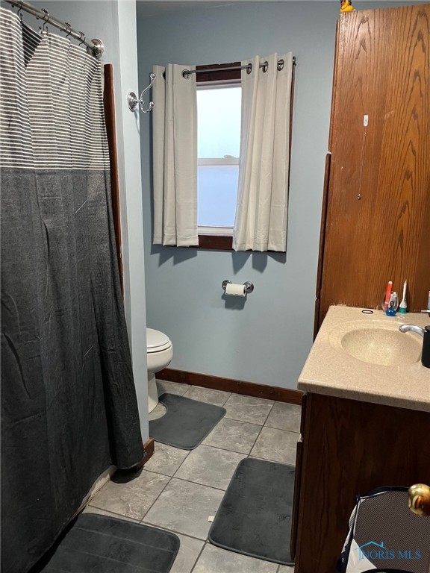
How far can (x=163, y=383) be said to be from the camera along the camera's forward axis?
10.1ft

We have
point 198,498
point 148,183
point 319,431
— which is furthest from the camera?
point 148,183

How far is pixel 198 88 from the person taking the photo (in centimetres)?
262

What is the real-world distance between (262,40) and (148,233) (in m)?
1.39

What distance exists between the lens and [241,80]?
245 centimetres

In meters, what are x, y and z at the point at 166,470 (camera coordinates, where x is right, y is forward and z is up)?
(-0.25, 2.11, -0.94)

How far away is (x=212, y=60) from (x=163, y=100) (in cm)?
38

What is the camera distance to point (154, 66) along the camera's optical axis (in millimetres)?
2588

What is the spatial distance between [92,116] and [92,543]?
1.71 meters

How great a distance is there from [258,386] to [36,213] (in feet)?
6.35

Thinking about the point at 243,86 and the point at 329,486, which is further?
the point at 243,86

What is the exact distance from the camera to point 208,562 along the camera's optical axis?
1595 mm

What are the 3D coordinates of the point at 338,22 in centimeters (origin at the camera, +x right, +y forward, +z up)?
(47, 159, 102)

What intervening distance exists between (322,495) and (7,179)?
4.44 feet

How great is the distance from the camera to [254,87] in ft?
7.79

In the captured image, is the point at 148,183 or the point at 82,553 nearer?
the point at 82,553

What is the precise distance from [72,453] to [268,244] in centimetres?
158

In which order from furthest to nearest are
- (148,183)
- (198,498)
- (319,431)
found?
1. (148,183)
2. (198,498)
3. (319,431)

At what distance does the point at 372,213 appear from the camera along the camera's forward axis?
5.46 feet

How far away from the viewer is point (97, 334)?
1793 mm

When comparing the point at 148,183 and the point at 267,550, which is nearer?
the point at 267,550

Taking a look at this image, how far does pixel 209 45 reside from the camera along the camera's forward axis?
251cm

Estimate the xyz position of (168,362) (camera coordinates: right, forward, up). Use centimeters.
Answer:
(-29, 254, -46)
